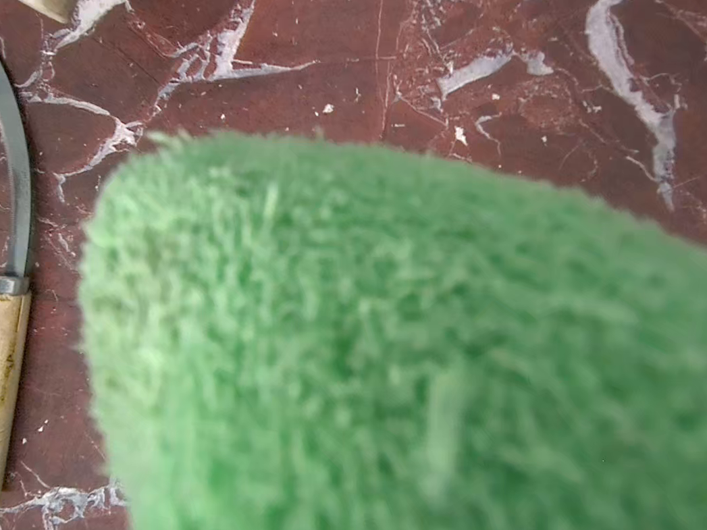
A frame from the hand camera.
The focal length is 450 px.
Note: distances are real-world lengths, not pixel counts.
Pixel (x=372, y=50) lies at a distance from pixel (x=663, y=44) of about 12.6 centimeters.
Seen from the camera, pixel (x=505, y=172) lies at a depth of 20.5 centimeters.
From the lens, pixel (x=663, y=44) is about 18.3 centimeters away.
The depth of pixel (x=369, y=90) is 21.7 centimeters.
